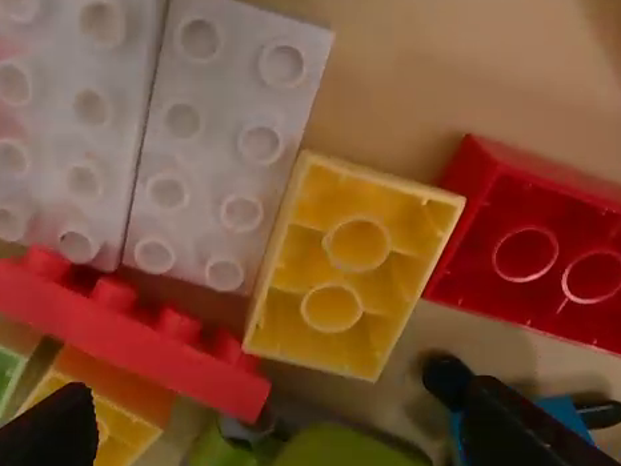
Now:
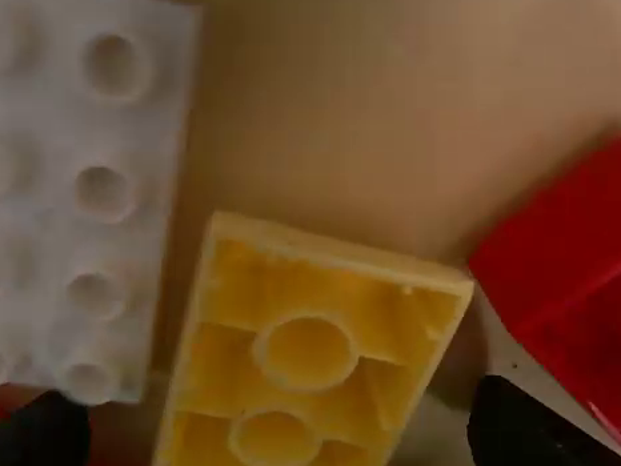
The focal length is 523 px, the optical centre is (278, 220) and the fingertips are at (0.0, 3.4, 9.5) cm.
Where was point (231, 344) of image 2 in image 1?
[306, 242]
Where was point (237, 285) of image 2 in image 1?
[316, 200]
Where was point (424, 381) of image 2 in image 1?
[431, 267]
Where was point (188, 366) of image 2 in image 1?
[280, 255]
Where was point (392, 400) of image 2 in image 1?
[409, 282]
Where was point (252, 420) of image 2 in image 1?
[317, 292]
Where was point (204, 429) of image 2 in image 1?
[282, 301]
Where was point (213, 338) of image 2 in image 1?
[296, 237]
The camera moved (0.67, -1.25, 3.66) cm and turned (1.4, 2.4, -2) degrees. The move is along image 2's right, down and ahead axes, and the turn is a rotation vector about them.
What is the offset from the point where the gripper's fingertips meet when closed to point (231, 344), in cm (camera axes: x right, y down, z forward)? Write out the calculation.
Match in image 1: (306, 242)
Lens distortion: small
Corrected for the turn = (306, 242) rotated by (-1.4, -2.4, 2) degrees = (283, 255)
Parallax in y = 255 - 344 = -89 px
Pixels from centre = 255 - 220 = 35 px
Depth = (focal length * move down - pixels from centre * move ahead) / parallax = (523 * (-1.25) - 35 * 3.66) / (-89) = (-653.75 - 128.1) / (-89) = -781.85 / (-89) = 8.8 cm
Right of the camera = (x - centre x) * depth / focal length = (231 - 278) * 8.8 / 523 = -0.8 cm
Down from the camera = (y - centre y) * depth / focal length = (344 - 220) * 8.8 / 523 = 2.1 cm
From the fingertips = (right, down, depth) - fingertips = (-0.8, 2.1, 8.8) - (0.0, 3.4, 9.5) = (-0.8, -1.3, -0.7) cm
Would the fingertips close on that exact spot? maybe
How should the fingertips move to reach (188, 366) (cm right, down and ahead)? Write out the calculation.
Match in image 1: (280, 255)
Lens distortion: small
Corrected for the turn = (280, 255) rotated by (-1.4, -2.4, 2) degrees = (257, 268)
Parallax in y = 268 - 366 = -98 px
Pixels from centre = 268 - 220 = 48 px
Depth = (focal length * move down - pixels from centre * move ahead) / parallax = (523 * (-1.25) - 48 * 3.66) / (-98) = (-653.75 - 175.68) / (-98) = -829.43 / (-98) = 8.5 cm
Right of the camera = (x - centre x) * depth / focal length = (188 - 278) * 8.5 / 523 = -1.5 cm
Down from the camera = (y - centre y) * depth / focal length = (366 - 220) * 8.5 / 523 = 2.4 cm
From the fingertips = (right, down, depth) - fingertips = (-1.5, 2.4, 8.5) - (0.0, 3.4, 9.5) = (-1.5, -1.0, -1.0) cm
Would the fingertips close on that exact spot? maybe
